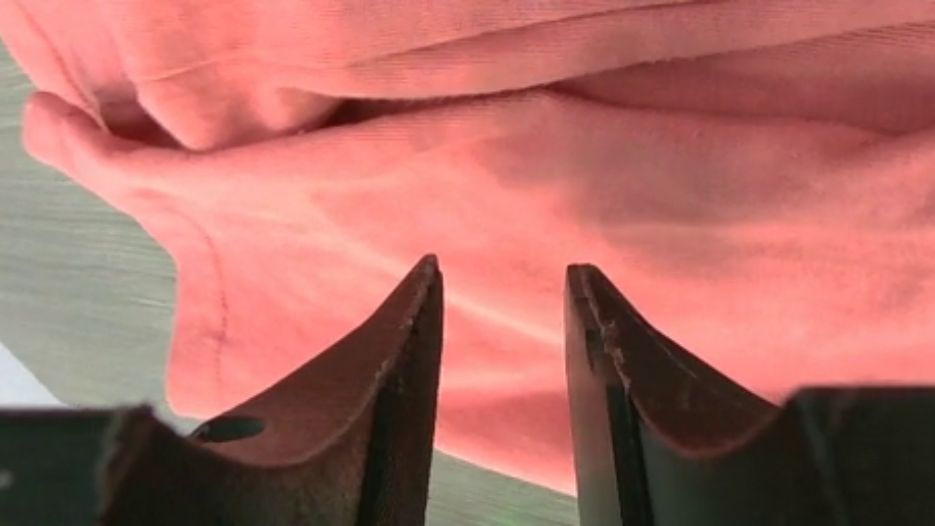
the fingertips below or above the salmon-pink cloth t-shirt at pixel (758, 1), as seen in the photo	below
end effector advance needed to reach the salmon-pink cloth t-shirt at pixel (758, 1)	0.8 cm
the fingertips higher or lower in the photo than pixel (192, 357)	higher
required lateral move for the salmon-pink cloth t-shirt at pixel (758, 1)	right
